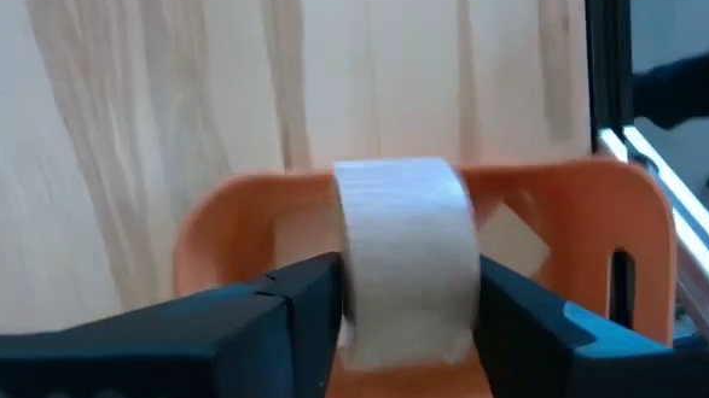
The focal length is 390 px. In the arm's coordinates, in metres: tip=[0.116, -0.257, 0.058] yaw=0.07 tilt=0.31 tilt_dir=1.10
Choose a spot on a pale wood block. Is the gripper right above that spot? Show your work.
Pale wood block: at (406, 224)
Going straight down, the gripper lands at: (403, 271)
Gap right in the picture ≈ -0.005 m
Gap up in the picture ≈ 0.016 m
Picture right, in the arm's axes = (cos(yaw), sin(yaw)) = (cos(0.07), sin(0.07)) = (0.998, 0.070)
Picture up, in the arm's axes = (-sin(yaw), cos(yaw)) = (-0.070, 0.998)
Move = gap right × picture right + gap up × picture up = -0.005 × (0.998, 0.070) + 0.016 × (-0.070, 0.998) = (-0.006, 0.016) m
Goal = tip + move = (0.116, -0.257) + (-0.006, 0.016) = (0.110, -0.241) m
Distance to move = √((-0.006)² + 0.016²) = 0.017 m
Lined up (within 0.02 m)? 0.017 < 0.02, so yes
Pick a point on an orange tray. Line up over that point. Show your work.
Orange tray: at (605, 211)
Going straight down, the gripper lands at: (403, 271)
Gap right in the picture ≈ 0.082 m
Gap up in the picture ≈ 0.012 m
Picture right, in the arm's axes = (cos(yaw), sin(yaw)) = (cos(0.07), sin(0.07)) = (0.998, 0.070)
Picture up, in the arm's axes = (-sin(yaw), cos(yaw)) = (-0.070, 0.998)
Move = gap right × picture right + gap up × picture up = 0.082 × (0.998, 0.070) + 0.012 × (-0.070, 0.998) = (0.081, 0.018) m
Goal = tip + move = (0.116, -0.257) + (0.081, 0.018) = (0.197, -0.239) m
Distance to move = √(0.081² + 0.018²) = 0.083 m
Lined up before the move (within 0.02 m)? 0.083 ≥ 0.02, so no
